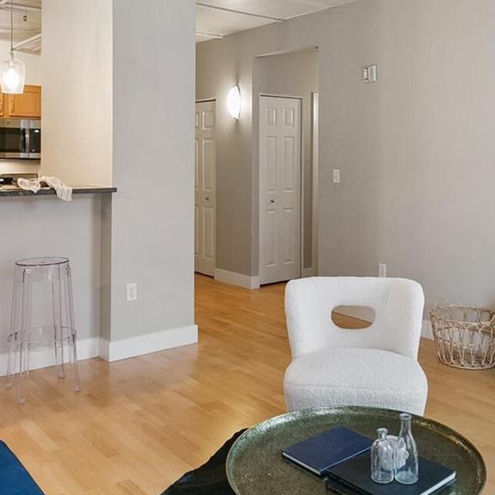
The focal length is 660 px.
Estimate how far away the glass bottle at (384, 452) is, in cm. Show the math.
Endpoints: (385, 427), (383, 484)
True span ≈ 16.4 cm
Span in the image = √((385 − 383)² + (484 − 427)²) = 57 px
Depth = focal length × true span / span in the image = 660 × 16.4 / 57 = 189.9 cm
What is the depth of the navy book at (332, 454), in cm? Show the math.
Endpoints: (282, 454), (372, 438)
True span ≈ 29.3 cm
Span in the image = √((372 − 282)² + (454 − 438)²) = 91 px
Depth = focal length × true span / span in the image = 660 × 29.3 / 91 = 212.5 cm
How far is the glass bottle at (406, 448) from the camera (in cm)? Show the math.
Endpoints: (408, 413), (406, 485)
True span ≈ 20.8 cm
Span in the image = √((408 − 406)² + (485 − 413)²) = 72 px
Depth = focal length × true span / span in the image = 660 × 20.8 / 72 = 190.7 cm
